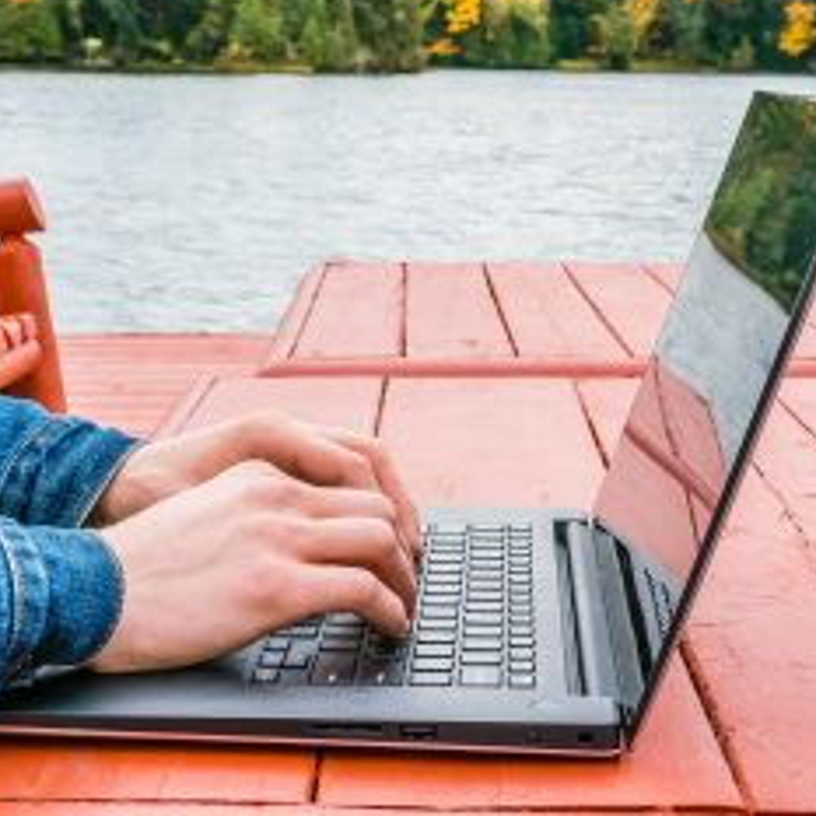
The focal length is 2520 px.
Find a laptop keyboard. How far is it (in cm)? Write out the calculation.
Pixel: (443, 628)
Endpoints: (253, 681), (530, 586)
Size in the image = sqrt((530 - 253)**2 + (681 - 586)**2) = 293 px
Physical size ~ 10.6 cm
Depth = focal length * physical size / size in the image = 2520 * 10.6 / 293 = 91.2 cm
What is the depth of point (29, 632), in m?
0.827
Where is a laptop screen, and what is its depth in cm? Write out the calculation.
Pixel: (730, 341)
Endpoints: (639, 698), (814, 103)
Size in the image = sqrt((814 - 639)**2 + (698 - 103)**2) = 620 px
Physical size ~ 23.3 cm
Depth = focal length * physical size / size in the image = 2520 * 23.3 / 620 = 94.7 cm
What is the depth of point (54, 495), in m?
0.995
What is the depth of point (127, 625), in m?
0.857
